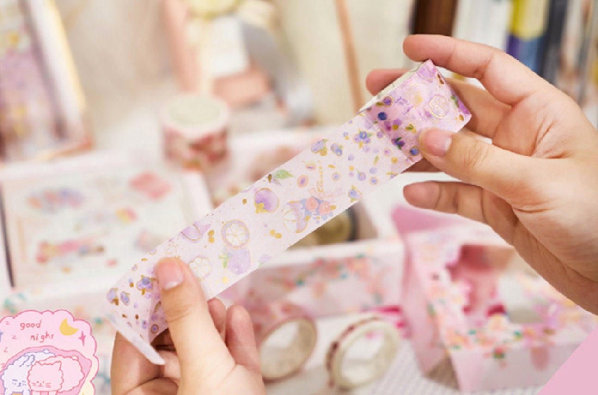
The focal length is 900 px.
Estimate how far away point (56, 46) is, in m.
0.530
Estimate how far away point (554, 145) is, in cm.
40.0
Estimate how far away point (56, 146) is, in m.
0.547
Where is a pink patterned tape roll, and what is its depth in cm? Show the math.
Position in the image: (293, 200)
Edges: (113, 323), (451, 90)
Span in pixels = sqrt((451 - 113)^2 + (323 - 90)^2) = 411 px
Physical span: about 18.0 cm
Distance = focal length * physical span / span in pixels = 900 * 18.0 / 411 = 39.4 cm
